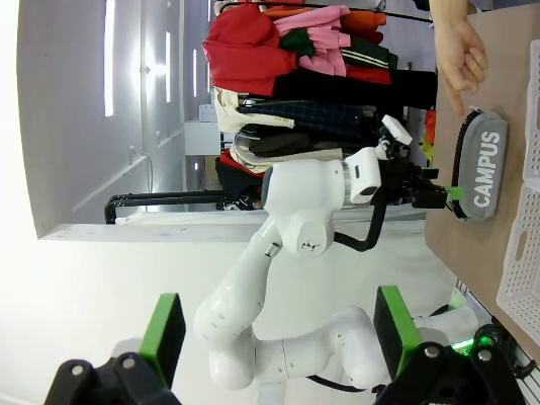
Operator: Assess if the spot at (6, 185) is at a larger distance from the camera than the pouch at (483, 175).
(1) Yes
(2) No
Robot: 1
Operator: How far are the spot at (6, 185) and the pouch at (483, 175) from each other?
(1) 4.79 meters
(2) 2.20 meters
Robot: 2
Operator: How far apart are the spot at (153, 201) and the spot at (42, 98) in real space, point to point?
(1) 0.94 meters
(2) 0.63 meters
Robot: 1
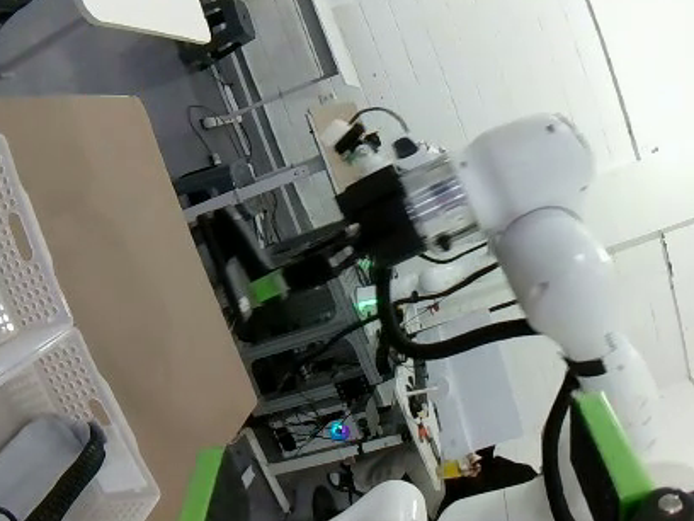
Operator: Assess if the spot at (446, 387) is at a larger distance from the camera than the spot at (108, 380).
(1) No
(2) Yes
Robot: 2
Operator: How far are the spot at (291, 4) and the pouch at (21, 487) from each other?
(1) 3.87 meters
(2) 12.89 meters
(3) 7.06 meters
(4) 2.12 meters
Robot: 1
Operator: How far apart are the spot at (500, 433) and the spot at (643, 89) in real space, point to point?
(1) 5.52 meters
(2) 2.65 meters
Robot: 2
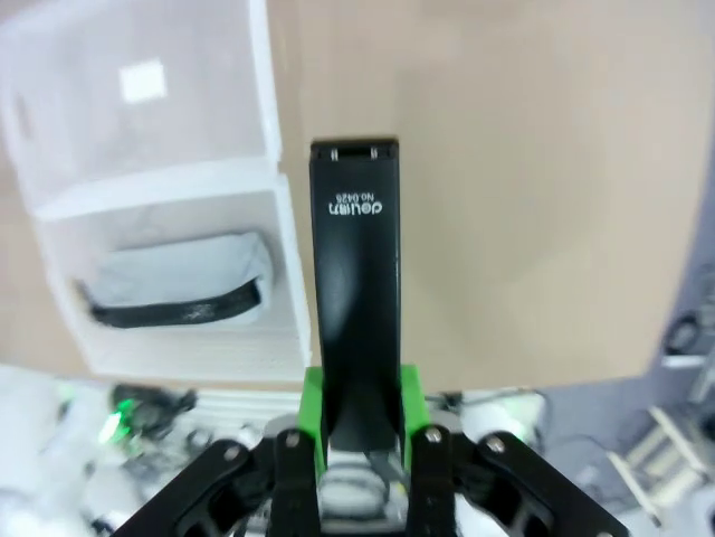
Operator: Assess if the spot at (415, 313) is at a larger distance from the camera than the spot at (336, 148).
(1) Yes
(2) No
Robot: 1
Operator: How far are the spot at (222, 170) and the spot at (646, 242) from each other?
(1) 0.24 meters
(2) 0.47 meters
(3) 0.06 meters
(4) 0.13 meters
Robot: 2
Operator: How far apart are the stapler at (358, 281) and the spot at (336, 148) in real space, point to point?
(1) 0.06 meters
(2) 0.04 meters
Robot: 2
